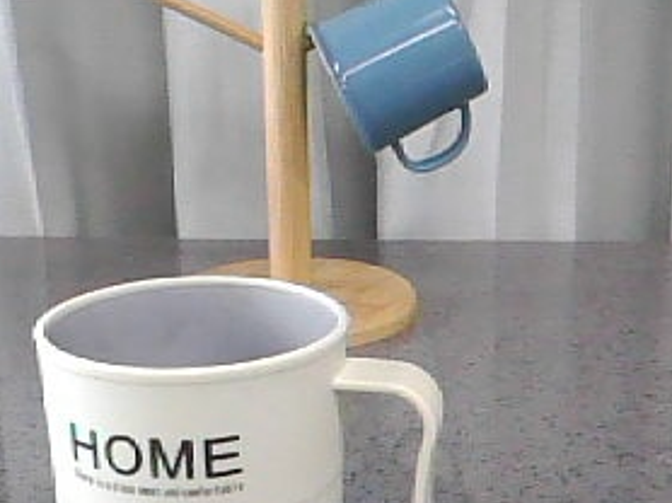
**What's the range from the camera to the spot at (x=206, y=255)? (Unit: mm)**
Roughly 728 mm

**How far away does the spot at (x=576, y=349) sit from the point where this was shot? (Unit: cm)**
Roughly 55.6 cm

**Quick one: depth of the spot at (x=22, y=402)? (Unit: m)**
Roughly 0.507 m

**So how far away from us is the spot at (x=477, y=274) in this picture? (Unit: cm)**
Roughly 67.3 cm

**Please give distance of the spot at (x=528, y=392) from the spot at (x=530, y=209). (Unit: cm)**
Roughly 25.1 cm

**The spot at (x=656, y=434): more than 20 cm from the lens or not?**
Yes

